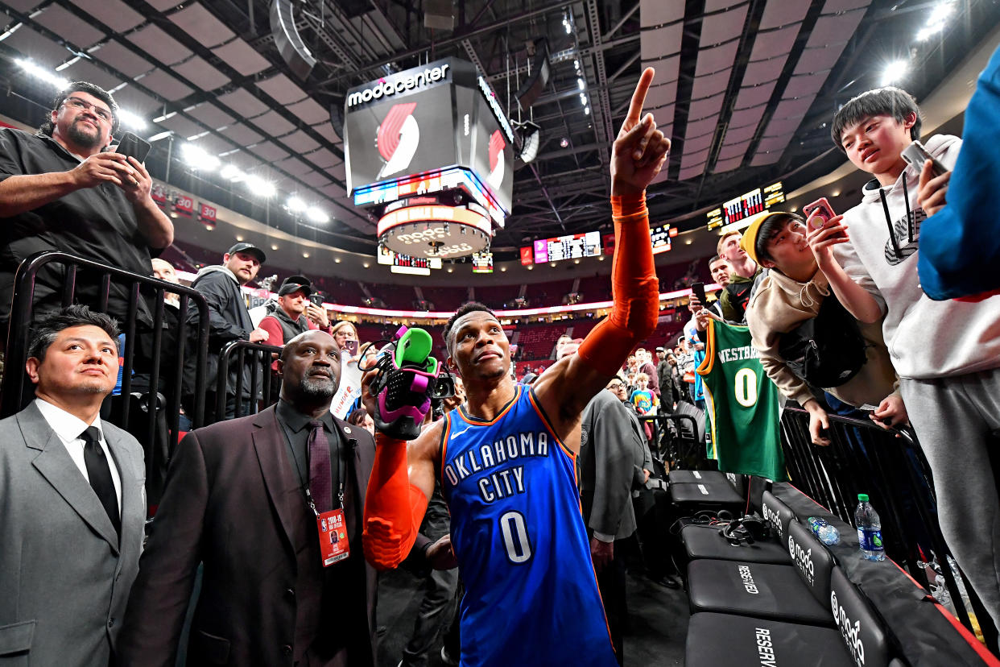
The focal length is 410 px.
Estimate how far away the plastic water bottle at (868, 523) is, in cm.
217.0
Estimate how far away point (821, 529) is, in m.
2.360
